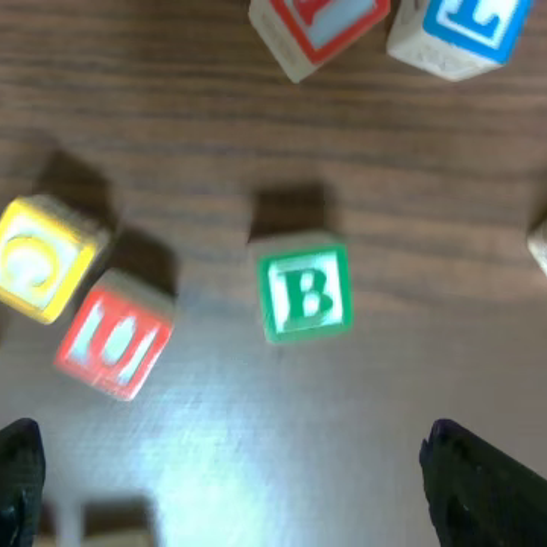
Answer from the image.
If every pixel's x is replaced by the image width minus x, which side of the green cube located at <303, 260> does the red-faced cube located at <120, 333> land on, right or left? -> right
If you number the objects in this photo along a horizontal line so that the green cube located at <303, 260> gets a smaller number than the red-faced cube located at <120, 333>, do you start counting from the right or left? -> right
